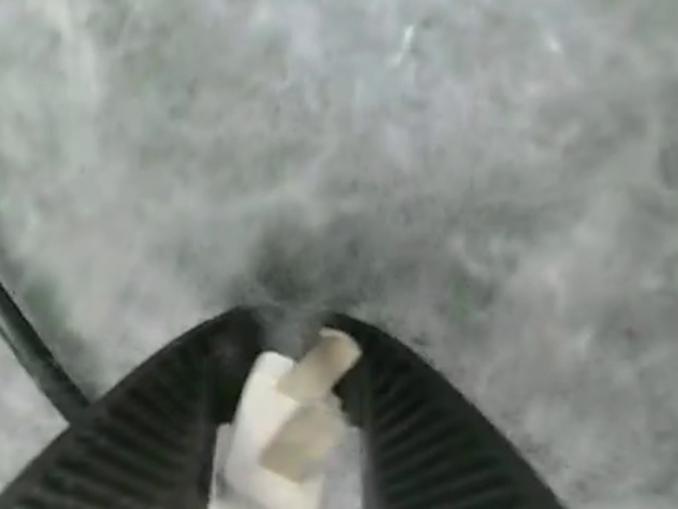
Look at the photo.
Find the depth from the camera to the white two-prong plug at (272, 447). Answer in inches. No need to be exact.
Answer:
About 4in
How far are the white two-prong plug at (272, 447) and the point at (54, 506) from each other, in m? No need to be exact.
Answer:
About 0.04m
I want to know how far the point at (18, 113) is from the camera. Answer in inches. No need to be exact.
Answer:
About 4in
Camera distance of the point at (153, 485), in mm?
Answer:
About 86mm
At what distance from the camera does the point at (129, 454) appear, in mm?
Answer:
About 90mm
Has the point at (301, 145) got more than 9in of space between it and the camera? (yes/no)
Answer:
No
